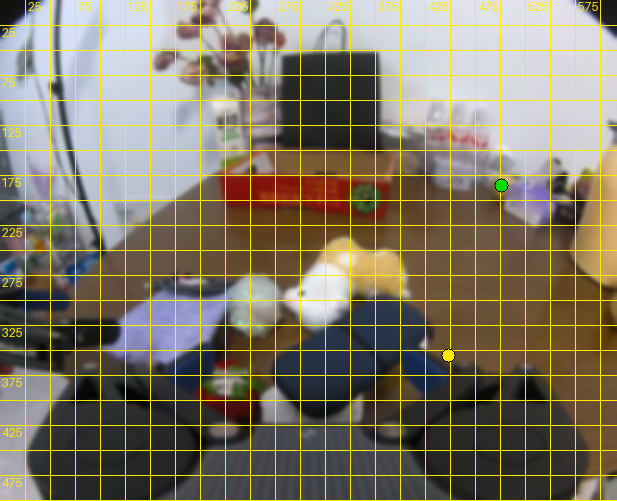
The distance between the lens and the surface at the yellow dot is 0.26 meters.
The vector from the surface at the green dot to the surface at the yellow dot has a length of 0.52 meters.
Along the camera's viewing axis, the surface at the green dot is 0.54 meters out.
